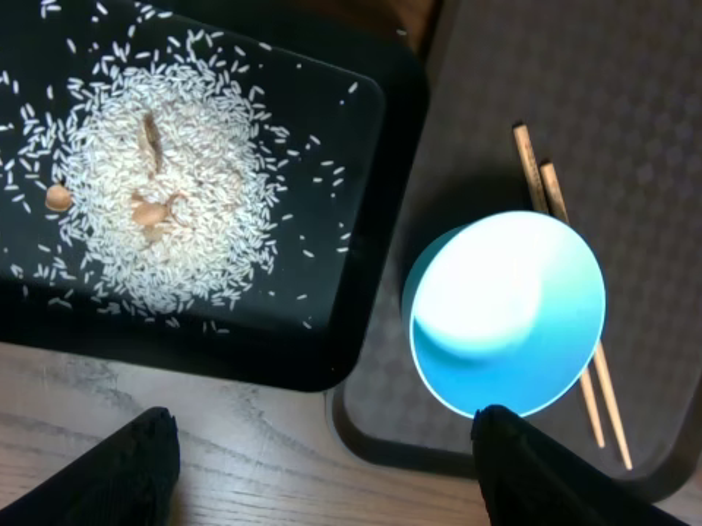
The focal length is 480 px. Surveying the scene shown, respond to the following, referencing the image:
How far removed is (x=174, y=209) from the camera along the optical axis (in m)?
0.245

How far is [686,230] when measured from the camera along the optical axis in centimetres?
34.9

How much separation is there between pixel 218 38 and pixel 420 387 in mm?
243

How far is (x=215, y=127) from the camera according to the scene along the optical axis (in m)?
0.253

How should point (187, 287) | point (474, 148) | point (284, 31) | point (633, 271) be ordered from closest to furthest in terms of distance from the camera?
point (284, 31) < point (187, 287) < point (474, 148) < point (633, 271)

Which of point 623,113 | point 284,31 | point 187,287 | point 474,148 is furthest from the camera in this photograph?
point 623,113

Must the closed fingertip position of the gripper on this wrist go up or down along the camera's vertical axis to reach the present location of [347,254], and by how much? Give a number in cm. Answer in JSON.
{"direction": "up", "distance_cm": 3.9}

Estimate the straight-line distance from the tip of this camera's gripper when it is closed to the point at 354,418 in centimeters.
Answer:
22.4

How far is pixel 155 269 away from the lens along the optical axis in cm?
25.9

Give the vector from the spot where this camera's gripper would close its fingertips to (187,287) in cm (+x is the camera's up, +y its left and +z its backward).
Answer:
(2.0, 8.6, -17.1)

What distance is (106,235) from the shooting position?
0.818 feet

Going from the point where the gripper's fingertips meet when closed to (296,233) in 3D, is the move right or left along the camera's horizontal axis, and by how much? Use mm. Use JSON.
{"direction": "left", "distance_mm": 26}

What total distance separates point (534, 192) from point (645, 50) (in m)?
0.119

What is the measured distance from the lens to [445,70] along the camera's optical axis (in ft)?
0.935

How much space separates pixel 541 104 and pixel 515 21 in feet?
0.172

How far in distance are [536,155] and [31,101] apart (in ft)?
0.956

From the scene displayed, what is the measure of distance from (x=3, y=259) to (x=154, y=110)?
113mm

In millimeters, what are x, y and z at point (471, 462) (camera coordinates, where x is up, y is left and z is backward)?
(-139, -83, -335)

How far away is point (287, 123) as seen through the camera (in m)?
0.266

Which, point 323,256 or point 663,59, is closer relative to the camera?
point 323,256

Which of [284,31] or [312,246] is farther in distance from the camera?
[312,246]

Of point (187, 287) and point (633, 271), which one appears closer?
point (187, 287)

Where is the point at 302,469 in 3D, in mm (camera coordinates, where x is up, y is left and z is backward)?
(-136, 33, -309)

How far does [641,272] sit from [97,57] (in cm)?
37.0

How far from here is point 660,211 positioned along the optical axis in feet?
1.118

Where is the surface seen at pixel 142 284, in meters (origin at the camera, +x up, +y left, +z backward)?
(-0.012, 0.117, -0.259)

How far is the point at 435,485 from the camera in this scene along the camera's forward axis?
33.6 cm
